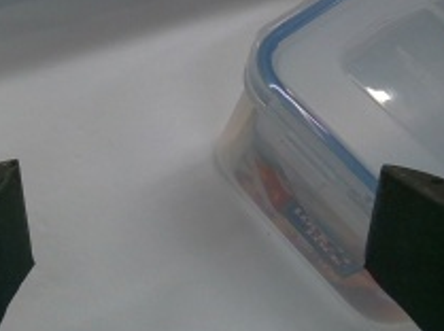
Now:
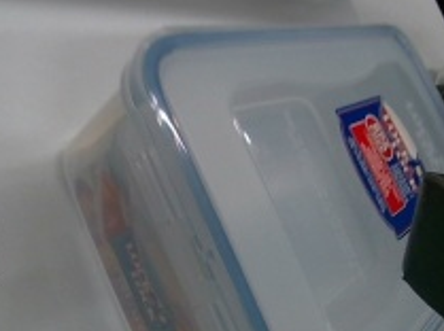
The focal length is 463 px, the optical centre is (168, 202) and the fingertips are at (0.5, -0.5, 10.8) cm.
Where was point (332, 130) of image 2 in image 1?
out of view
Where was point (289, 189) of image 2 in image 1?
[425, 117]
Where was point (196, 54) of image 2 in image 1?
[300, 34]
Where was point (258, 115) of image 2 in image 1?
[372, 63]
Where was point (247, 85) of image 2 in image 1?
[353, 42]
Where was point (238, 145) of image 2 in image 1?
[364, 99]
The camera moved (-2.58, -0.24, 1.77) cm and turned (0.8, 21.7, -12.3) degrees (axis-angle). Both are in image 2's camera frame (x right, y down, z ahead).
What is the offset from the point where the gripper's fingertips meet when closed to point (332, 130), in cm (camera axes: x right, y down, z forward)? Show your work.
In image 1: out of view, so can't triangulate
Depth by eye ≈ 15.9 cm
Right of the camera = (x − centre x) × depth / focal length = (332 − 168) × 15.9 / 463 = 5.6 cm
Down from the camera = (y − centre y) × depth / focal length = (130 − 202) × 15.9 / 463 = -2.5 cm
From the fingertips = (right, down, depth) − fingertips = (5.6, -2.5, 15.9) − (0.5, -0.5, 10.8) = (5.1, -2.0, 5.1) cm
If I closed now, would that point be between the fingertips? no
